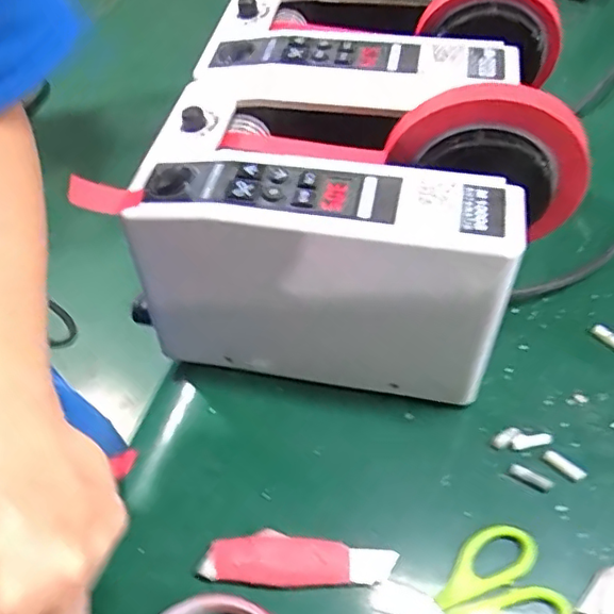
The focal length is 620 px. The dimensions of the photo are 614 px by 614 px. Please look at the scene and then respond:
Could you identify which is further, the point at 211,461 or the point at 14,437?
the point at 211,461

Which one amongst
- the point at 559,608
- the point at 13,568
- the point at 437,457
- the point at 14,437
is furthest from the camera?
the point at 437,457

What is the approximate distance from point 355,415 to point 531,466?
4.27 inches

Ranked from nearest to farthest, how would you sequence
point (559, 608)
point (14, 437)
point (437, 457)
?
1. point (14, 437)
2. point (559, 608)
3. point (437, 457)

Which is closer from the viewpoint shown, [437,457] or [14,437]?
[14,437]

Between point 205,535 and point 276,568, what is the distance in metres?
0.048

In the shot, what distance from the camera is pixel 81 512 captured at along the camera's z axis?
0.228 meters

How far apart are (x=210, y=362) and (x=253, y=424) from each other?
52 millimetres

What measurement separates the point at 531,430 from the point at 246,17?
0.339 meters

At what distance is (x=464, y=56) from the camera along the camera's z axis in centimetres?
39.1

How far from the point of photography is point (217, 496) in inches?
14.75

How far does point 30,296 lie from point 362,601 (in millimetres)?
230

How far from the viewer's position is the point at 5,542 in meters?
0.207

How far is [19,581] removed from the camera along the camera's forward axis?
0.669 ft

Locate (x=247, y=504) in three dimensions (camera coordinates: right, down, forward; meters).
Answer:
(-0.036, 0.118, 0.371)

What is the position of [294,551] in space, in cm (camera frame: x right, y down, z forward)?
(-0.7, 13.4, 34.3)

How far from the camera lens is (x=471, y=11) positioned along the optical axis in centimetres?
42.6

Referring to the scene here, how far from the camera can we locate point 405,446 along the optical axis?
0.388 m

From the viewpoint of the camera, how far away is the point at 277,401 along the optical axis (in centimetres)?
40.8

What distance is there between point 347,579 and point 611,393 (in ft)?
0.684

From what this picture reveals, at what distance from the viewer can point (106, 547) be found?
230mm

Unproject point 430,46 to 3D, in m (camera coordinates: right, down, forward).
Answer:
(0.081, -0.171, 0.403)
